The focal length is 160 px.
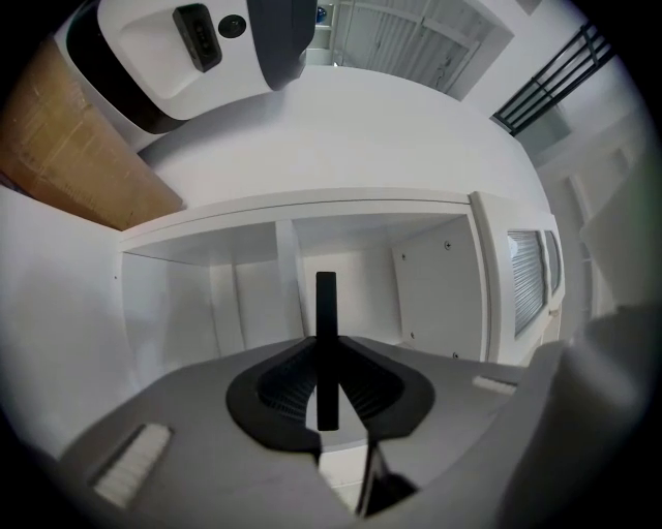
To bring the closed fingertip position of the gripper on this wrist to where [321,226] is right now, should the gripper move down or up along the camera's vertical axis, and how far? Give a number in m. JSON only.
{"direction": "up", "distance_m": 0.093}

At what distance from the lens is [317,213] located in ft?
0.471

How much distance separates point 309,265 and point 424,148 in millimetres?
647

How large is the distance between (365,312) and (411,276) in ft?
0.468

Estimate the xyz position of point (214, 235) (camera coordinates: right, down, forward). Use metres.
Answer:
(-0.121, -0.028, 0.143)

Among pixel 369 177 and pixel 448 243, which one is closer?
pixel 448 243

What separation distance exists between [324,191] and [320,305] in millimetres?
108

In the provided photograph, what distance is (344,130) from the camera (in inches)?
17.61

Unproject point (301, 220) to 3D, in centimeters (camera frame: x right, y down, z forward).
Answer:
(-2.6, -4.0, 14.7)

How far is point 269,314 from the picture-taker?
1.118 ft

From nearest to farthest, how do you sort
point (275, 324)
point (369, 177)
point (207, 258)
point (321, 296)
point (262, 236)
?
point (321, 296) < point (262, 236) < point (207, 258) < point (275, 324) < point (369, 177)

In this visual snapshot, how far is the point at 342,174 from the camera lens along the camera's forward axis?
0.419 m

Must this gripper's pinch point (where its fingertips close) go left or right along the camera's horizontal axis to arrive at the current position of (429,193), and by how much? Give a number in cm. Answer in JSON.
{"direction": "right", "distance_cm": 11.6}

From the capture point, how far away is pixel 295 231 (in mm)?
165

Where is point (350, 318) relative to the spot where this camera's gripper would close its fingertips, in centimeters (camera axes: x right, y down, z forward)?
(4.5, 8.8, 26.0)

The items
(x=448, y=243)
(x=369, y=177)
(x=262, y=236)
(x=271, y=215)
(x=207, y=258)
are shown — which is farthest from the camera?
(x=369, y=177)

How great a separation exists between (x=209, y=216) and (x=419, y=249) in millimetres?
334

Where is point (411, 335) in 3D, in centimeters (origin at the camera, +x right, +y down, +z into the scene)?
(19.5, 17.5, 32.4)

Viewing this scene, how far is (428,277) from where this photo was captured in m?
0.263

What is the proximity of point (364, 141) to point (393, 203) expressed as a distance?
0.463m

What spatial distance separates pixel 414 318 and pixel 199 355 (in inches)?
18.22

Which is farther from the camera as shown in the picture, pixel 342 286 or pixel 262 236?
pixel 342 286

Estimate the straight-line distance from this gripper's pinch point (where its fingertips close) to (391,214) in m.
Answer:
0.128

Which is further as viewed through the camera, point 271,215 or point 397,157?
point 397,157

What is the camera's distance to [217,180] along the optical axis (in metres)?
0.368

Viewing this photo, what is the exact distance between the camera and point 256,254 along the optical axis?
26.7cm

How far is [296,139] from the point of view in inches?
16.37
